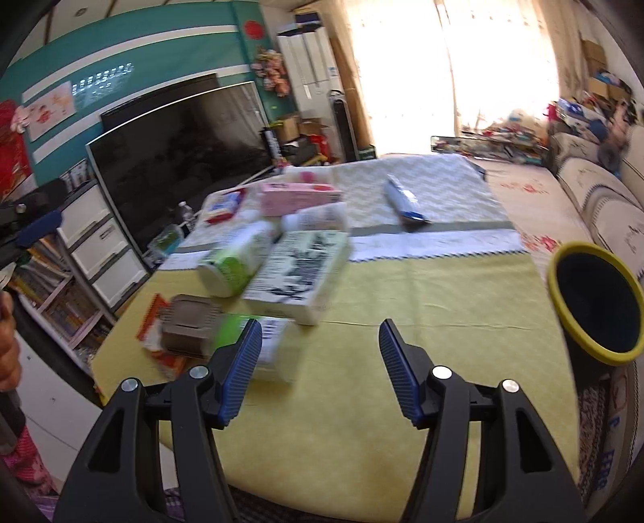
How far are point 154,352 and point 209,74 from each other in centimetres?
215.2

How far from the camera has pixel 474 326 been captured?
177 millimetres

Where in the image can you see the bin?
(554, 289)

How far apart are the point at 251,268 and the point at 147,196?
1.47 metres

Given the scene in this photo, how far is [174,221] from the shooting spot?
146.3cm

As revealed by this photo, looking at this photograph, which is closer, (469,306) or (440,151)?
(469,306)

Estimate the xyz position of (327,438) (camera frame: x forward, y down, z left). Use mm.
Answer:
(141, 122, -6)

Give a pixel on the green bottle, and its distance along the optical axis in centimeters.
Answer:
[271, 342], 16.5 centimeters

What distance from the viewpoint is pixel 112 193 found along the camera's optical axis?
3.415ft

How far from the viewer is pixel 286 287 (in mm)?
230

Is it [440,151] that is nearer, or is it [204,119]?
[204,119]

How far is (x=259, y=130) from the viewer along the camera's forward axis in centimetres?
192.0

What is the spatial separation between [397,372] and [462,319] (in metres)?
0.14

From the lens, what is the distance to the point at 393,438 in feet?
0.42

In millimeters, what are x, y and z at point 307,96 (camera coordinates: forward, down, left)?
(2176, -1746, 130)

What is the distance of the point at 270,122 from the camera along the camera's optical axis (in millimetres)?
2105

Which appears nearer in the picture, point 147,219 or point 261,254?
point 261,254

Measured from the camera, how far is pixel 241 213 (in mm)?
492

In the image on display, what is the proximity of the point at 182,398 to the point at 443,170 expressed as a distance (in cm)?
49.7
